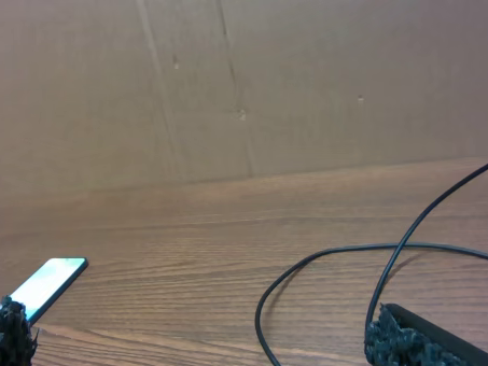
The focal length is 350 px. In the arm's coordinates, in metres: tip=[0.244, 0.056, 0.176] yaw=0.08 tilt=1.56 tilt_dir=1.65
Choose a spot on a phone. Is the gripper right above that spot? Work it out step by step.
Phone: at (40, 291)
Going straight down, the gripper lands: below the image
Error right in the image ≈ -0.274 m
Error up in the image ≈ 0.289 m
Image right, in the arm's axes = (cos(yaw), sin(yaw)) = (cos(0.08), sin(0.08)) = (0.997, 0.080)
Image up, in the arm's axes = (-sin(yaw), cos(yaw)) = (-0.080, 0.997)
Move = error right * image right + error up * image up = -0.274 * (0.997, 0.080) + 0.289 * (-0.080, 0.997) = (-0.296, 0.266) m
Goal = tip + move = (0.244, 0.056) + (-0.296, 0.266) = (-0.052, 0.322) m
Length of the move = sqrt((-0.296)^2 + 0.266^2) = 0.398 m
Lined up (within 0.02 m)? 0.398 >= 0.02, so no
